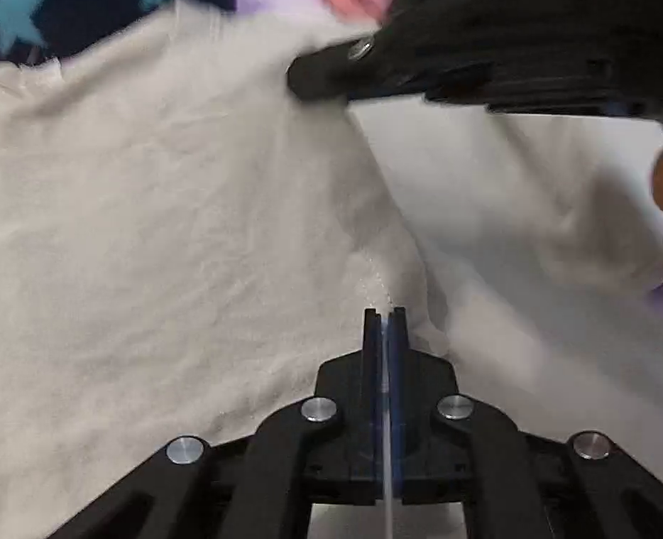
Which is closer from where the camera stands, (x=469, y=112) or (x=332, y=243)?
(x=332, y=243)

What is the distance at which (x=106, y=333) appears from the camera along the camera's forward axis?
4.72 inches

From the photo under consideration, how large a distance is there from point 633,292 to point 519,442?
12.6cm

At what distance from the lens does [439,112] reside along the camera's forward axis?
0.649 feet

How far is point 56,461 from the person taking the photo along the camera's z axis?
3.79 inches

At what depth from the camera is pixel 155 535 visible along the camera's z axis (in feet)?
0.180

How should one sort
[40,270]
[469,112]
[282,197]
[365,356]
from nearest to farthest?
[365,356], [40,270], [282,197], [469,112]

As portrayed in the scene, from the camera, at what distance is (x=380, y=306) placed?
0.140 m

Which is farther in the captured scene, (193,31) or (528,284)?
(193,31)

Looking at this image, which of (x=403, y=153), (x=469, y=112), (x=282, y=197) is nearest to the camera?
(x=282, y=197)

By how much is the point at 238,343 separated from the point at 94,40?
0.207 m

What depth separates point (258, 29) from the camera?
0.226 metres

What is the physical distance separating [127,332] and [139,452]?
1.42 inches

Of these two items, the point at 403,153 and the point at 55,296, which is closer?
the point at 55,296

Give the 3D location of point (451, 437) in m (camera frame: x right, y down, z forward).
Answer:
(0.022, 0.033, 0.078)

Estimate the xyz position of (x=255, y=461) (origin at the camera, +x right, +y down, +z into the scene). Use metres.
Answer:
(-0.014, 0.033, 0.071)

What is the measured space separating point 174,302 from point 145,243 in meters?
0.024

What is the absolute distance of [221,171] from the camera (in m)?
0.159

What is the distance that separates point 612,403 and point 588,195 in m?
0.092

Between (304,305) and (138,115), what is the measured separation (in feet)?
0.358

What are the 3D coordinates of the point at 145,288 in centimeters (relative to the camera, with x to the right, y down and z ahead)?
(-5.9, 0.7, 13.0)

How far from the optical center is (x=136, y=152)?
0.156m

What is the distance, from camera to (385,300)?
141 millimetres
